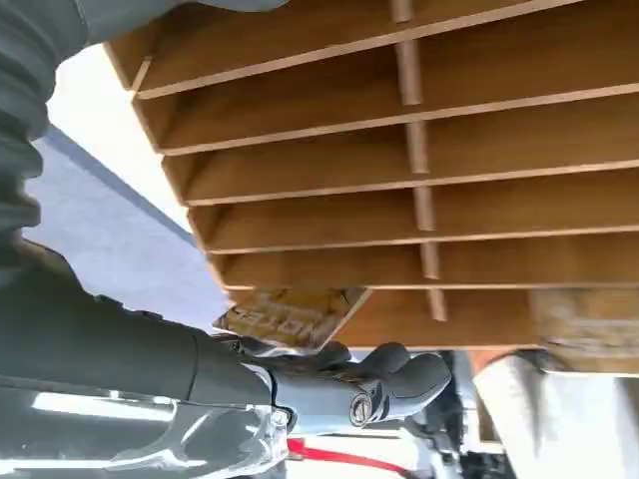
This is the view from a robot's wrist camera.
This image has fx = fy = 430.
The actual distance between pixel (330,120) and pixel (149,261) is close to 239.2 centimetres.
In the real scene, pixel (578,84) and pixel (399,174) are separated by 6.4 centimetres, point to point.
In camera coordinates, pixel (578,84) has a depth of 13.3 centimetres.
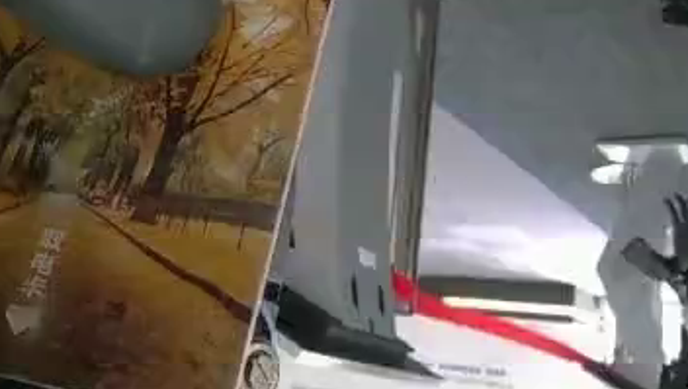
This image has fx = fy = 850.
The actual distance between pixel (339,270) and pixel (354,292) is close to 5.0 centimetres.
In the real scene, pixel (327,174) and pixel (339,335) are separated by 26.6 centimetres, point to point.
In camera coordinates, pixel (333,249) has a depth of 136.0 centimetres.
